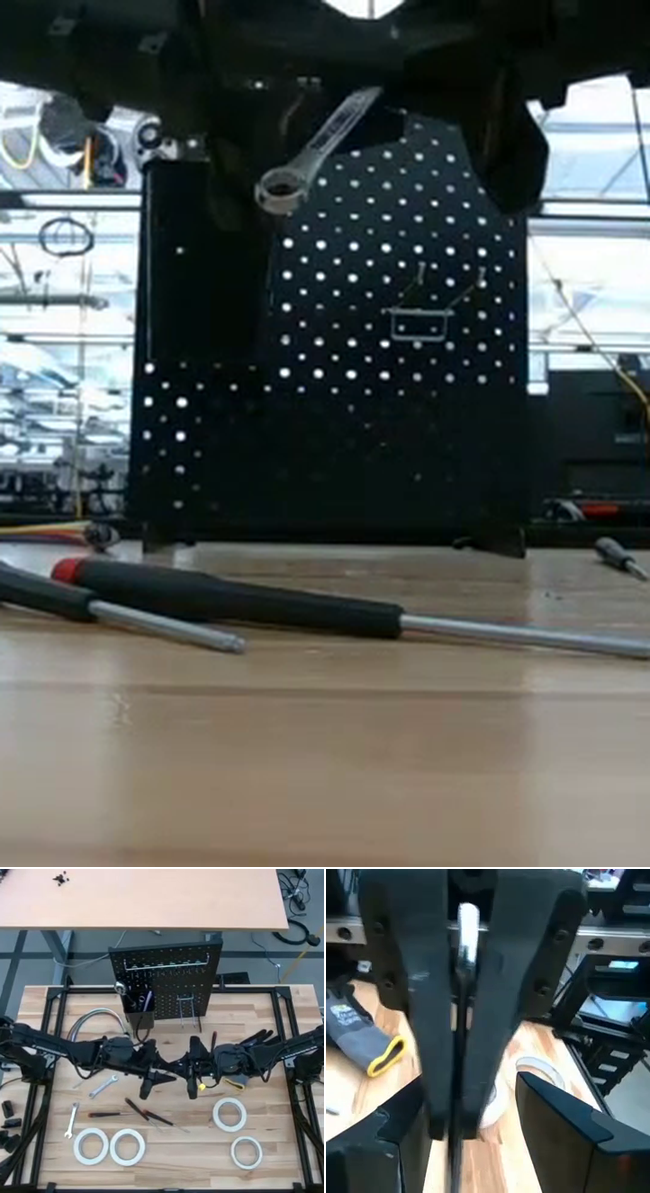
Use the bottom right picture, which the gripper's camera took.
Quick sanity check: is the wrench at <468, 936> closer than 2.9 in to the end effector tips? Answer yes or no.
yes
